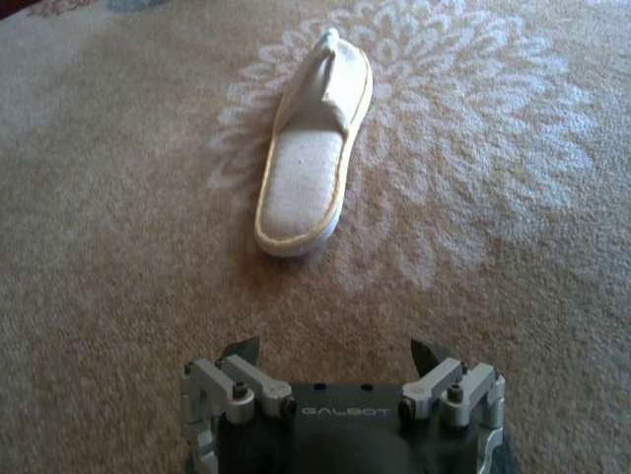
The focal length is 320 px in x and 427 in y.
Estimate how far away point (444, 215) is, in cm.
27.8
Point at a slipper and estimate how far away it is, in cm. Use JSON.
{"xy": [322, 108], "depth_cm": 33.9}
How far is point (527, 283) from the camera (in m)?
0.232
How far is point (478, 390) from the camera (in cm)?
13.0
